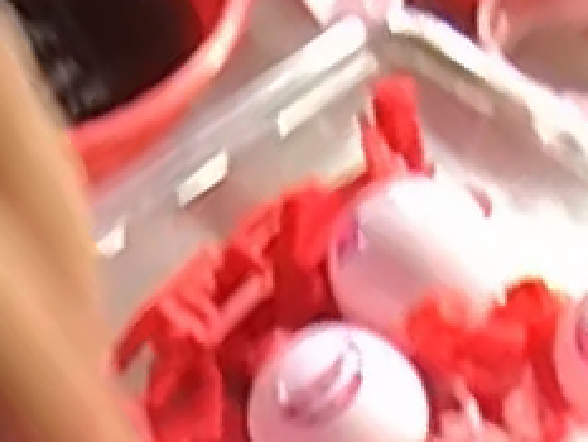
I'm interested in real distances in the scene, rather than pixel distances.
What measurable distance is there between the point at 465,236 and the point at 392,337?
25 mm

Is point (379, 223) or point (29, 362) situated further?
point (379, 223)

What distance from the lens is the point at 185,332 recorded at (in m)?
0.32

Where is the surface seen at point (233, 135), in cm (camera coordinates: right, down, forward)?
(-1.3, -1.8, 32.6)

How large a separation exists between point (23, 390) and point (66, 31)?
226 mm

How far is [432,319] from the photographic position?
302 millimetres

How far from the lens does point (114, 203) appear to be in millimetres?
304

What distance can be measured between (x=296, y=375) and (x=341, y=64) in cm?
7.8

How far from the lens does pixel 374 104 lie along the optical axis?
13.63 inches

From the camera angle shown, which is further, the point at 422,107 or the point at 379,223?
the point at 422,107

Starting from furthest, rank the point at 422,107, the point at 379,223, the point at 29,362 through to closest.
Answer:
1. the point at 422,107
2. the point at 379,223
3. the point at 29,362

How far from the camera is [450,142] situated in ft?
1.16

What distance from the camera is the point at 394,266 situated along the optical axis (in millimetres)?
300

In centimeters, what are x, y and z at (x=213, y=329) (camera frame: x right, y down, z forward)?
(-1.7, 2.2, 31.6)

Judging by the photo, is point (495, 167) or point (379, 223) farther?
point (495, 167)

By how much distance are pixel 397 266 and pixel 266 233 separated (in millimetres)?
38

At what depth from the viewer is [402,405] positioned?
0.30 m

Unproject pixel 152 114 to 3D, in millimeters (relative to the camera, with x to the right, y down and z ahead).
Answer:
(-30, -22, 325)

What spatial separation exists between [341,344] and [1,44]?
0.13 m

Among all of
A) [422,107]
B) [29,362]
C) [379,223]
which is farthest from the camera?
[422,107]

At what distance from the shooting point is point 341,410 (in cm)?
28.9

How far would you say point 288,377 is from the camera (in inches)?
11.63

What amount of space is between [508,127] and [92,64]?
0.340 feet
